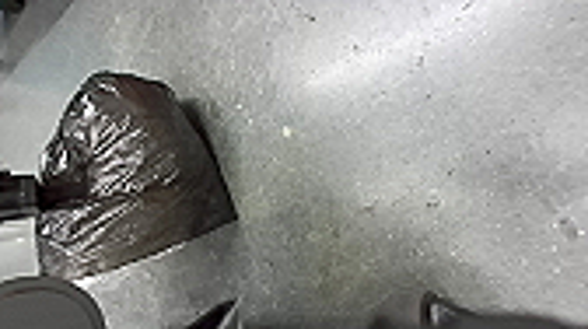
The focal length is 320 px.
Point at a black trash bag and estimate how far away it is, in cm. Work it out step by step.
Pixel: (131, 176)
Edges: (81, 86), (145, 256)
Apparent size = sqrt((145 - 81)^2 + (256 - 86)^2) = 182 px
Physical size ≈ 26.8 cm
Distance = focal length * physical size / apparent size = 320 * 26.8 / 182 = 47.1 cm
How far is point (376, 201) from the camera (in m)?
0.430
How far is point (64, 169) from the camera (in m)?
0.463
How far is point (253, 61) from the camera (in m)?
0.540
